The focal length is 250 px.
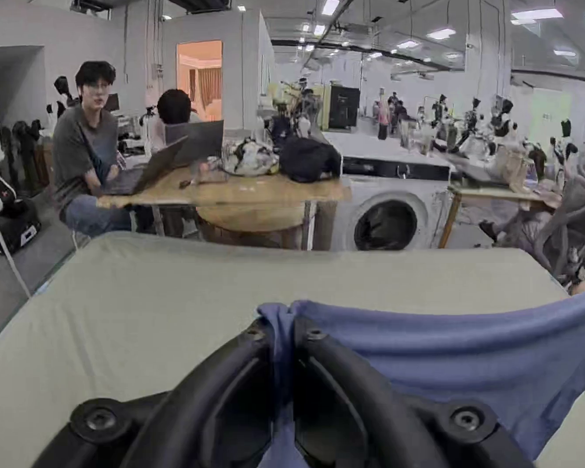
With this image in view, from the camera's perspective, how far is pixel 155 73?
418.7cm

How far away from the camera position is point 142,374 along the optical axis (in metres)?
0.43

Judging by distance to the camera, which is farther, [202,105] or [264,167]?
[202,105]

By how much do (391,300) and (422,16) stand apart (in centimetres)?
876.3

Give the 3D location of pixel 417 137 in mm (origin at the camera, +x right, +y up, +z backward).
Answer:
(641, 475, -1107)

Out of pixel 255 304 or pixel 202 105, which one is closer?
pixel 255 304

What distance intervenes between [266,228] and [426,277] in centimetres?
80.2

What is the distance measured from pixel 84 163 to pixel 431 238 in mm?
1869

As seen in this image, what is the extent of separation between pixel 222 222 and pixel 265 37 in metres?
6.09

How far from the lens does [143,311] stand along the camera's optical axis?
578 mm

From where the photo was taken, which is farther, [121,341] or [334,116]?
[334,116]

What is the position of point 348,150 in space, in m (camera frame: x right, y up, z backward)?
(0.256, 0.373, -1.076)

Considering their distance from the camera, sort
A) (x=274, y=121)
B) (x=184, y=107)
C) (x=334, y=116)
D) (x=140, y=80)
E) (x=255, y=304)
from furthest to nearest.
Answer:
(x=334, y=116), (x=140, y=80), (x=274, y=121), (x=184, y=107), (x=255, y=304)

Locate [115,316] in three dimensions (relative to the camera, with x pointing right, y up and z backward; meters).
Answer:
(-0.467, -0.233, -0.541)

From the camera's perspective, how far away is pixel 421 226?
1.23 m

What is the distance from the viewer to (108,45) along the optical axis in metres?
3.16

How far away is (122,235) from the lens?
0.87 m

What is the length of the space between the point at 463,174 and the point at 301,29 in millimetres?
7452

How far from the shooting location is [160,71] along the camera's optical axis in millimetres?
4343

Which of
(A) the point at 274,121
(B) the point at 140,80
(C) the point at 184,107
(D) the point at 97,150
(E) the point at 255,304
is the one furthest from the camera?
(B) the point at 140,80

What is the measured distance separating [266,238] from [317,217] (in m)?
0.28

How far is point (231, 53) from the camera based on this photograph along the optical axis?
440.5cm

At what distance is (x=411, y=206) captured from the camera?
1153mm
